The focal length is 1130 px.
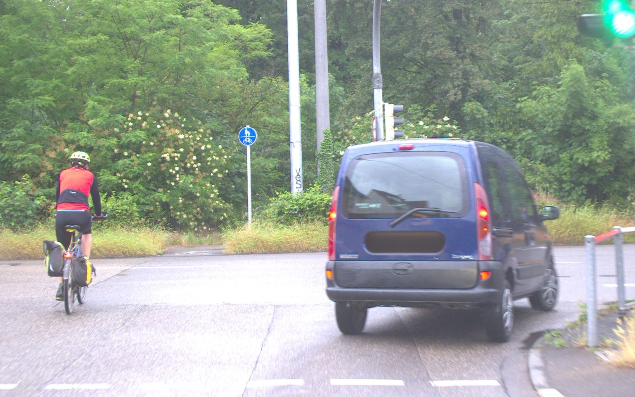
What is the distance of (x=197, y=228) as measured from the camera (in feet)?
100

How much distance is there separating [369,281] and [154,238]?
49.6 feet

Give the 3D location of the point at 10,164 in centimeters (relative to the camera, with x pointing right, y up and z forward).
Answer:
(-804, 78, 2982)

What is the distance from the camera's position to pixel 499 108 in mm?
35481

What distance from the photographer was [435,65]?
3696 centimetres

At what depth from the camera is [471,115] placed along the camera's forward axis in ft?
118

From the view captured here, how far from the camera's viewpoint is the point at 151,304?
1351 centimetres

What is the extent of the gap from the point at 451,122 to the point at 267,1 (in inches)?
1157

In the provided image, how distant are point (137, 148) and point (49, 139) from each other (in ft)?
8.05

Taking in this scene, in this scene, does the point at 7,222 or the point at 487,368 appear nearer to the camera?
the point at 487,368

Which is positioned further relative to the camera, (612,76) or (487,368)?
(612,76)

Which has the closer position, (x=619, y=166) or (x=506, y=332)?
(x=506, y=332)

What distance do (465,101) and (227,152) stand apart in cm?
906

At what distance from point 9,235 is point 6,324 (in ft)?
42.8

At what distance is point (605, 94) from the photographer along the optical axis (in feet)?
101

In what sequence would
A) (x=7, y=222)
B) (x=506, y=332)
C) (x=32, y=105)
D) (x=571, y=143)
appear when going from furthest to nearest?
(x=571, y=143)
(x=32, y=105)
(x=7, y=222)
(x=506, y=332)

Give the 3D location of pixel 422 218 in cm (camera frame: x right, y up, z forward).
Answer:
(90, -20, 959)

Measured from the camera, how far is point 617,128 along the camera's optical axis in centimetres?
3027

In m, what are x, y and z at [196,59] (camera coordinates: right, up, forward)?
(-3.15, 3.56, 30.11)

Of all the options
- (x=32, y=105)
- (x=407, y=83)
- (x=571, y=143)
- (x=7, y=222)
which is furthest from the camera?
(x=407, y=83)

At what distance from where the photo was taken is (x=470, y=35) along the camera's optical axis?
3597cm

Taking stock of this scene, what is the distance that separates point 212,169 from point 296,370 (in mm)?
22584

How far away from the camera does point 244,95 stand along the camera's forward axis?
33.9 metres
